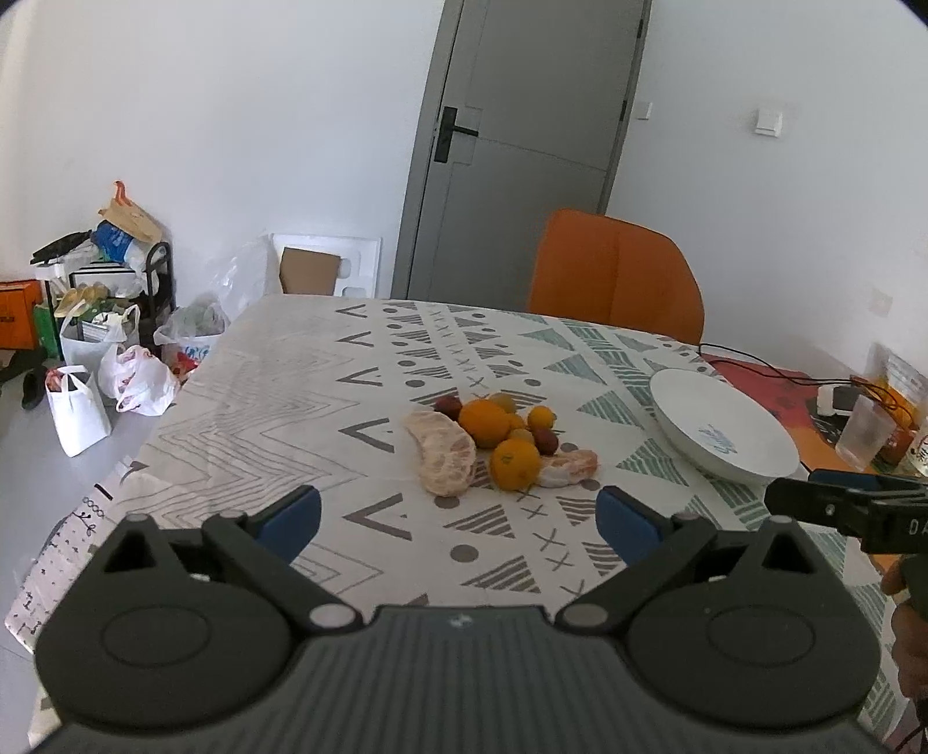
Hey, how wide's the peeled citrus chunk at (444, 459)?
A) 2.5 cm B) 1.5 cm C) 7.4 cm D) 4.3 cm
D) 4.3 cm

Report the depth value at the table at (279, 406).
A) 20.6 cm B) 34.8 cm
B) 34.8 cm

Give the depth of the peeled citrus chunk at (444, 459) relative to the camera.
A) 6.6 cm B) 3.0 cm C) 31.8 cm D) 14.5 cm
C) 31.8 cm

